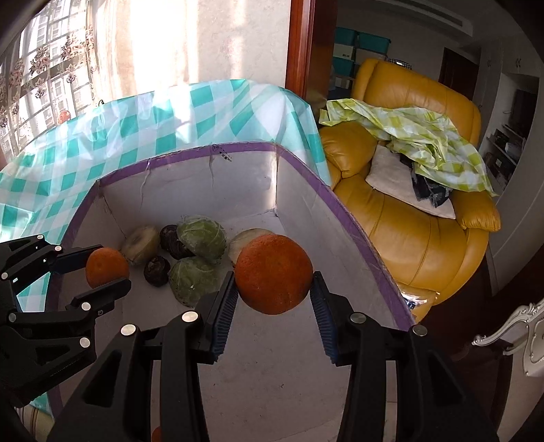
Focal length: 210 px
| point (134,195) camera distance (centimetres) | 23.2 |
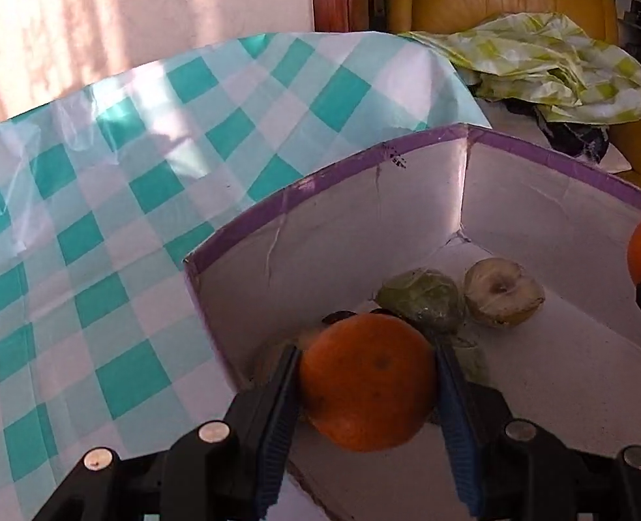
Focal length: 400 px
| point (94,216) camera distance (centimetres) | 42.5 |
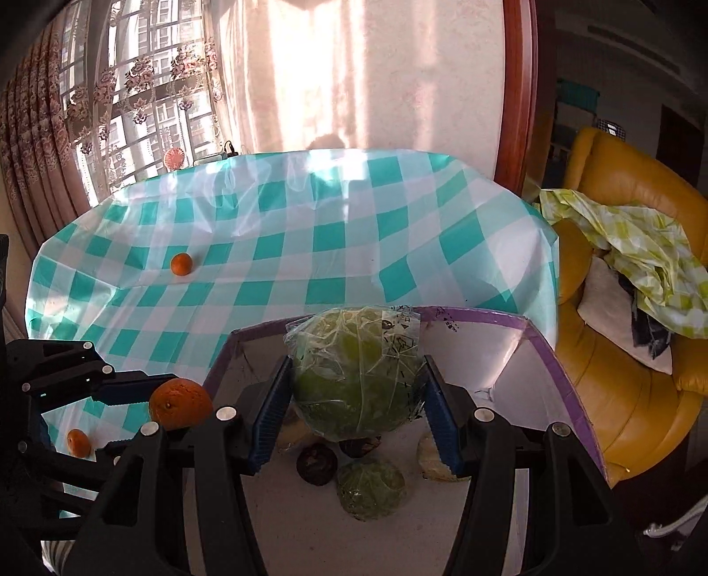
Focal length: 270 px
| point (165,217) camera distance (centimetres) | 49.4 |
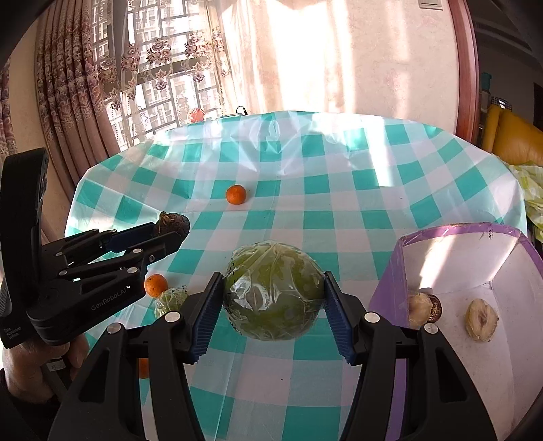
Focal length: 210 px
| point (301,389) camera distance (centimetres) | 16.8 |
